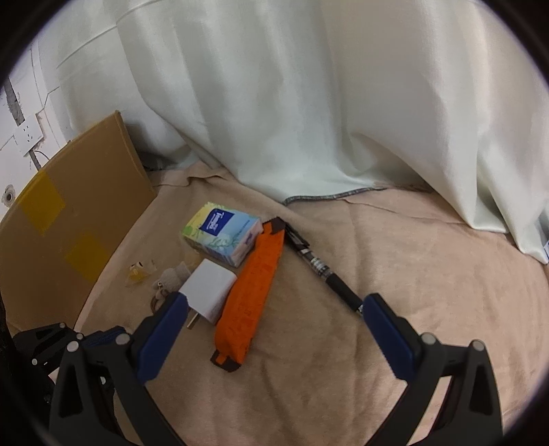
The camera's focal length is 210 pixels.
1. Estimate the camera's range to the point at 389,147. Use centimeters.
Somewhere near 20.6 cm.
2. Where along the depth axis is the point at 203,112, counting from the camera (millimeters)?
Somewhere near 244 mm.
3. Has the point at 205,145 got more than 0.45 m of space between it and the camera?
nope
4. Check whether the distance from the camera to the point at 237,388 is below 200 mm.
yep
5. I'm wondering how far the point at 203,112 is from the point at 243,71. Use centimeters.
About 7.8 cm.
